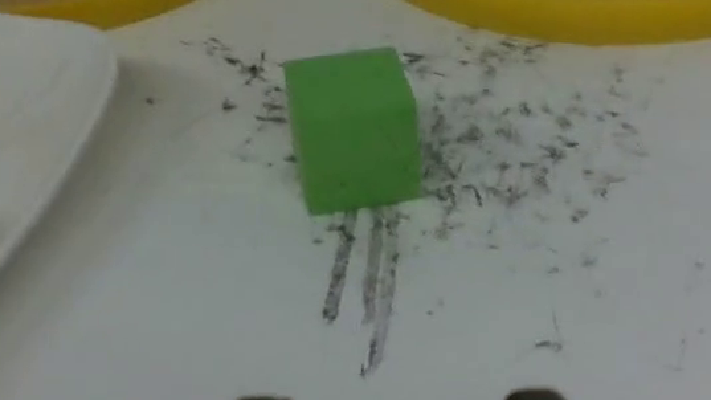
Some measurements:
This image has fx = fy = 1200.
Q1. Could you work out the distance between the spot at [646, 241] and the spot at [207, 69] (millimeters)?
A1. 170 millimetres.

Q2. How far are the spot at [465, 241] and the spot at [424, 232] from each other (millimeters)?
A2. 13 millimetres.

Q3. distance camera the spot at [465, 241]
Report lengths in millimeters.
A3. 351 millimetres.

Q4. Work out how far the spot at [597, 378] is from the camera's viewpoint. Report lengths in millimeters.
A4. 309 millimetres.

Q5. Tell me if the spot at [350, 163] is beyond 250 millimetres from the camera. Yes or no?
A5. Yes.

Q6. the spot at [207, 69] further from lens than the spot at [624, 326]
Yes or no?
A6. Yes.

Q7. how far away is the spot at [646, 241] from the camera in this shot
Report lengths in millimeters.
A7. 349 millimetres.

